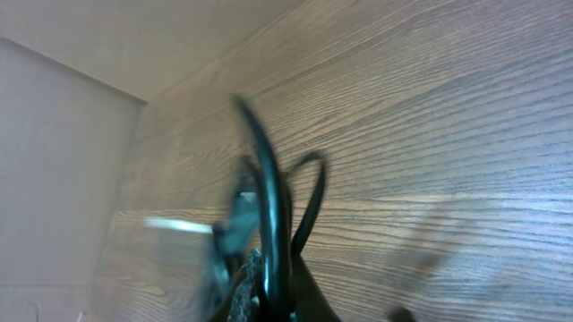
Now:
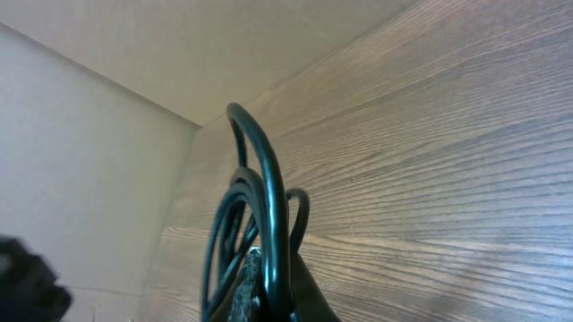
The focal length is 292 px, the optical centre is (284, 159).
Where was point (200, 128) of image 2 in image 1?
[146, 104]
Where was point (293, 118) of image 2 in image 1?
[244, 86]
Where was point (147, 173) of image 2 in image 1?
[88, 155]
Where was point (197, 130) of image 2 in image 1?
[142, 106]
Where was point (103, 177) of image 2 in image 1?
[33, 162]
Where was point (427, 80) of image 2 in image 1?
[378, 38]
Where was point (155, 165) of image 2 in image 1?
[96, 146]
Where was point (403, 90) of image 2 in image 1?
[354, 50]
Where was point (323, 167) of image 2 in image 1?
[277, 134]
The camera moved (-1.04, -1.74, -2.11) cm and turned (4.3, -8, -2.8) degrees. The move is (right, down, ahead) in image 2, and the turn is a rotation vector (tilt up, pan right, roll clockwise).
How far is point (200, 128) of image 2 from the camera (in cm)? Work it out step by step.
Match in image 1: (146, 104)
Lens distortion: small
Corrected for the turn = (146, 104) rotated by (-4.3, 8, 2.8) degrees = (196, 123)
Parallax in y = 123 - 128 = -5 px, too small to triangulate
Estimated depth ≈ 109.5 cm
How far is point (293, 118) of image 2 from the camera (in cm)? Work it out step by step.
Match in image 1: (244, 86)
Lens distortion: small
Corrected for the turn = (244, 86) rotated by (-4.3, 8, 2.8) degrees = (288, 109)
Parallax in y = 109 - 118 = -9 px, too small to triangulate
Estimated depth ≈ 62.3 cm
